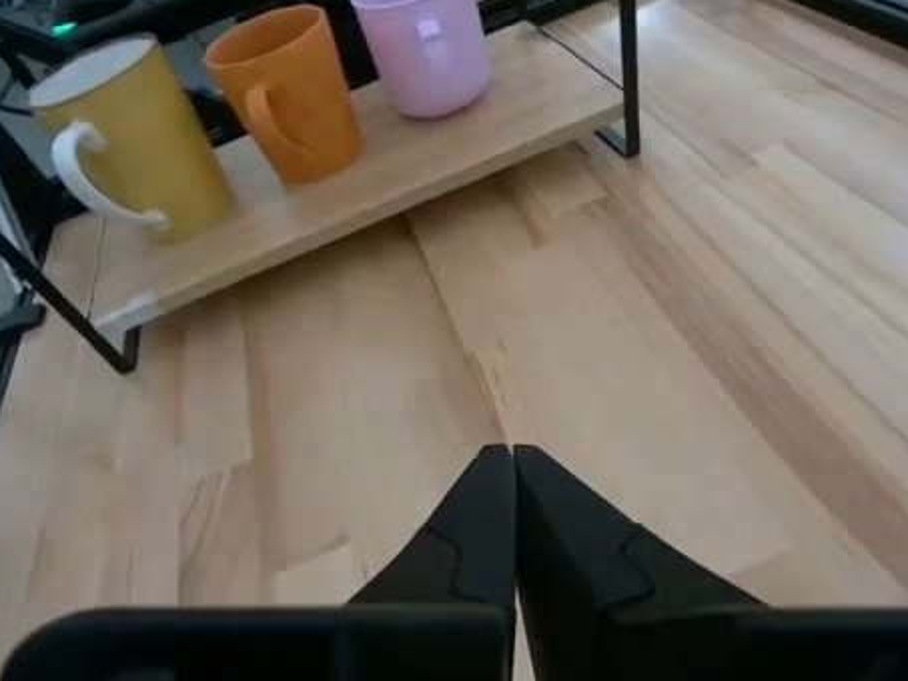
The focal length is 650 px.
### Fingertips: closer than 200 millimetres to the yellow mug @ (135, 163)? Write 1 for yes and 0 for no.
0

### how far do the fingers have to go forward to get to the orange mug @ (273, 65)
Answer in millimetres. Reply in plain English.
Measured along the approach axis, the fingertips are short of the orange mug @ (273, 65) by 355 millimetres.

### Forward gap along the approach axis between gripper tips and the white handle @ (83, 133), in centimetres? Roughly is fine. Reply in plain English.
In the gripper's forward direction, the gap from the tips to the white handle @ (83, 133) measures 33 centimetres.

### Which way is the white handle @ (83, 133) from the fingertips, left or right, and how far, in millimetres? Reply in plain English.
The lateral move that lines the hand up with the white handle @ (83, 133) is 241 millimetres to the left.

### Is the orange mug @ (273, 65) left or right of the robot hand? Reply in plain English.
The lateral correction needed for the orange mug @ (273, 65) is to the left.

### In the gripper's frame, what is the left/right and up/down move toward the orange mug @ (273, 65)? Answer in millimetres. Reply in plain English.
The in-plane displacement from the gripper axis to the orange mug @ (273, 65) amounts to 127 millimetres to the left and 87 millimetres up.

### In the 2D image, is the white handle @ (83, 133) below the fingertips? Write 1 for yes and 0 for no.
0.

